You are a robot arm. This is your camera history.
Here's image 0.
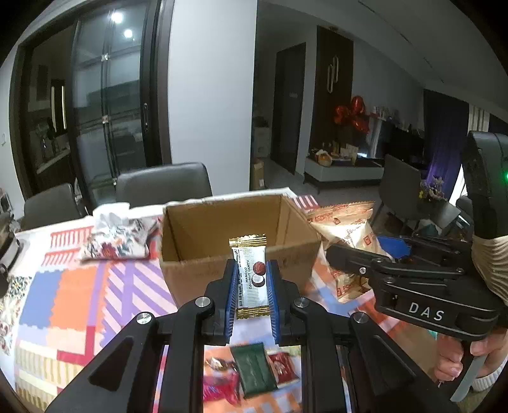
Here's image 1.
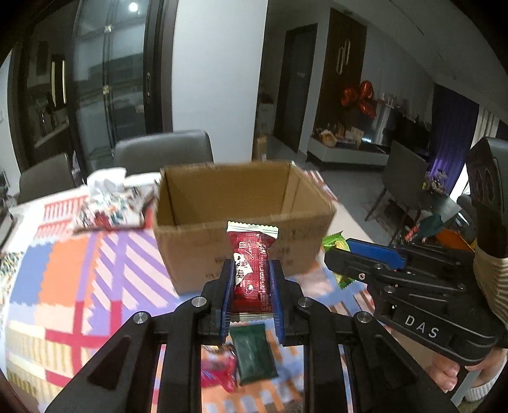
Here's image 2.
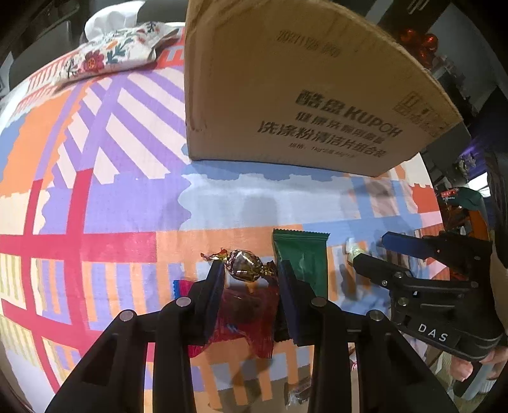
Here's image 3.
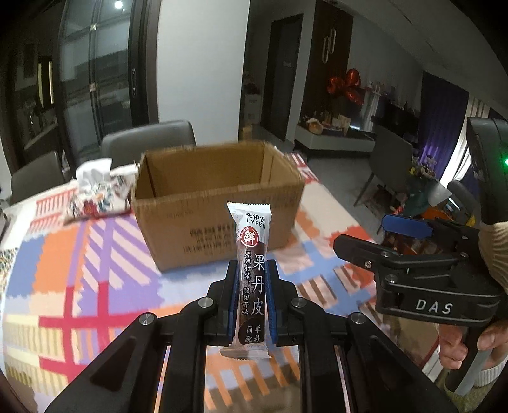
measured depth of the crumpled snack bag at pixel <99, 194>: 0.35 meters
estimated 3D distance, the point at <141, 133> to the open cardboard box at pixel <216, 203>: 0.58 meters
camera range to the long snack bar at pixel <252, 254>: 0.11 meters
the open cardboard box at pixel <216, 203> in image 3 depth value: 0.24 meters
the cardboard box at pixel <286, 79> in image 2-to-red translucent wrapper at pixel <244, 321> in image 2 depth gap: 0.03 meters
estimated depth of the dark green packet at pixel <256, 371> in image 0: 0.22 meters
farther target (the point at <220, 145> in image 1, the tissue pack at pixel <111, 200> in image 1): the point at <220, 145> in image 1
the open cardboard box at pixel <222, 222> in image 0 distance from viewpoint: 0.38 meters
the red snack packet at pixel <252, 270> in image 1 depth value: 0.12 meters
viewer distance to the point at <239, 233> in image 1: 0.13 meters
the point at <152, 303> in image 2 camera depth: 0.13 meters
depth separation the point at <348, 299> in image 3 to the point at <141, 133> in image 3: 0.30 meters
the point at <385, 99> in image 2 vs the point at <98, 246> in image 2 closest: the point at <385, 99> in image 2
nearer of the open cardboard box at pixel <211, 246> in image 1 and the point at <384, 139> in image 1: the open cardboard box at pixel <211, 246> in image 1
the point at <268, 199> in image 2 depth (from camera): 0.18 meters
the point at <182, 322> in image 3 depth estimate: 0.06 meters
